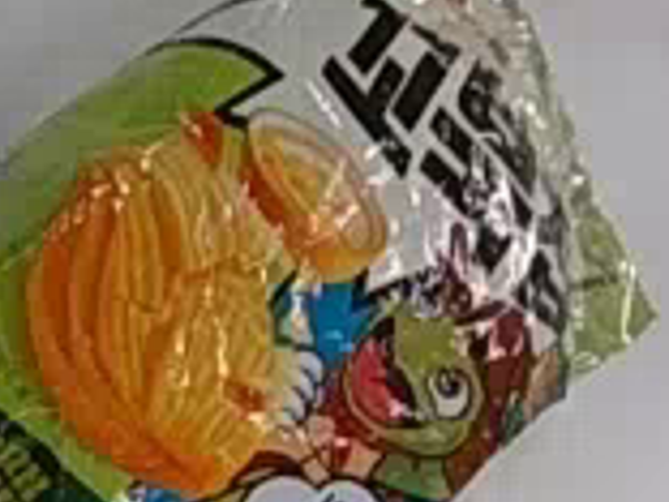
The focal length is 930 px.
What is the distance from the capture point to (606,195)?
1.400 ft

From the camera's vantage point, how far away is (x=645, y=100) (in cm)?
46.4

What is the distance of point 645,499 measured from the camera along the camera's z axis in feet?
1.346

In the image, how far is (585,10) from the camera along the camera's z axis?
0.440 metres

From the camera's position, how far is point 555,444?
372 mm
